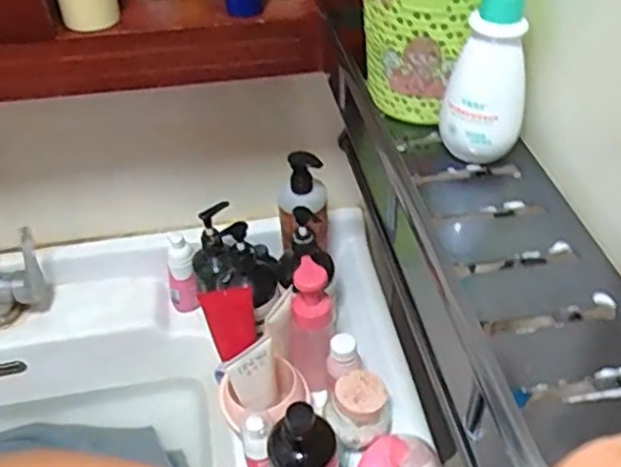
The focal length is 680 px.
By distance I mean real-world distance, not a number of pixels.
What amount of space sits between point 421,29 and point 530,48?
95 mm

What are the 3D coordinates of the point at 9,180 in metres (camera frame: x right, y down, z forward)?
(-0.351, -0.061, 0.805)

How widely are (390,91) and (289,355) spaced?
14.71 inches

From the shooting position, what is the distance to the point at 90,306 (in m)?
0.905

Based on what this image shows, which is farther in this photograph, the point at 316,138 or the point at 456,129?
the point at 316,138

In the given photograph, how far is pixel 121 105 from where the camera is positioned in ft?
2.254

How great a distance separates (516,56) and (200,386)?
27.42 inches

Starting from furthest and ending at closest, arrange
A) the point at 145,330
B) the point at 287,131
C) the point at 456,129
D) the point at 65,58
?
the point at 145,330
the point at 287,131
the point at 65,58
the point at 456,129

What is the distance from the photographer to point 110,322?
35.42 inches

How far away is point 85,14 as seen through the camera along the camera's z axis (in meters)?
0.690

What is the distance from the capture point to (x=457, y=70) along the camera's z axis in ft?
1.637

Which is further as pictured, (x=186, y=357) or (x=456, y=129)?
(x=186, y=357)

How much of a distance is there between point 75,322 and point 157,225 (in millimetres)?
168

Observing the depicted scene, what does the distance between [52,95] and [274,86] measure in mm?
218

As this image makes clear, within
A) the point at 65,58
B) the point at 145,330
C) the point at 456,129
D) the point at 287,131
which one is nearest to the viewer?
the point at 456,129

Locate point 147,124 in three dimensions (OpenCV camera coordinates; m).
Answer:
(-0.174, -0.116, 0.733)

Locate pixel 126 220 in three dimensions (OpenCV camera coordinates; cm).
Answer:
(-24.9, -1.7, 92.8)

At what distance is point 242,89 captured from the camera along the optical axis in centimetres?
70.7

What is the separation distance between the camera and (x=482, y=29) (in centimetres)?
47.1

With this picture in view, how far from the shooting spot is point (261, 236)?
934mm

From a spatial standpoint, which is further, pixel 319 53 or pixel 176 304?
pixel 176 304

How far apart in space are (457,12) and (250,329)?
0.414m

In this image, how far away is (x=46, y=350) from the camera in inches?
35.08
